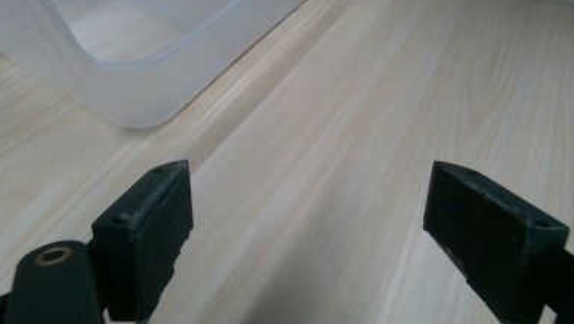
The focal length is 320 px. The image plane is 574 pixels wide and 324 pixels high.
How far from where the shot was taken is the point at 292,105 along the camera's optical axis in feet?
0.626

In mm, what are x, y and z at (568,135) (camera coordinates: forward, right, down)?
(215, 187, -18)

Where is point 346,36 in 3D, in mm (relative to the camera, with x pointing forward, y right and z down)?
(235, 44, -92)

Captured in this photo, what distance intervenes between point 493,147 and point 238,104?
0.515 feet

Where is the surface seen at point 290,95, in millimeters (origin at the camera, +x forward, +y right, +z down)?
(195, 2, -40)

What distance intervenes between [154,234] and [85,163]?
4.21 inches

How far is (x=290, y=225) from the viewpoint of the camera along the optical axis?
151mm

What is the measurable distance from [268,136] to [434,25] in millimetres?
183

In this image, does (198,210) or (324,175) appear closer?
(198,210)

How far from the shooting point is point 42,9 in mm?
99

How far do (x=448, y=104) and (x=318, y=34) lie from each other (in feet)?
0.332

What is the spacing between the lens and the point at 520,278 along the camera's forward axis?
66 mm

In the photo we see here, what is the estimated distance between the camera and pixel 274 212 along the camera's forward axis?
15.3 centimetres

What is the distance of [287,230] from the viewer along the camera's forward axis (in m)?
0.150

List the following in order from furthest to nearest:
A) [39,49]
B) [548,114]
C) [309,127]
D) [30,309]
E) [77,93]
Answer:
[548,114] > [309,127] > [77,93] > [39,49] > [30,309]

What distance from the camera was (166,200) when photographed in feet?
0.246

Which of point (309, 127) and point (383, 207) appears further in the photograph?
point (309, 127)

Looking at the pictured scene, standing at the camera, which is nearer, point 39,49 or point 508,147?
point 39,49

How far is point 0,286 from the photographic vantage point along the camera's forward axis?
120 millimetres

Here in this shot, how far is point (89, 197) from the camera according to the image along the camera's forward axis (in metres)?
0.143

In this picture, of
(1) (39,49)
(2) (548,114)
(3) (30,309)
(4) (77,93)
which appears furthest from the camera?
(2) (548,114)

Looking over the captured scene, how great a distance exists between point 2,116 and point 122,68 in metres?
0.092

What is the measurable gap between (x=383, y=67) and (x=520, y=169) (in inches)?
4.12
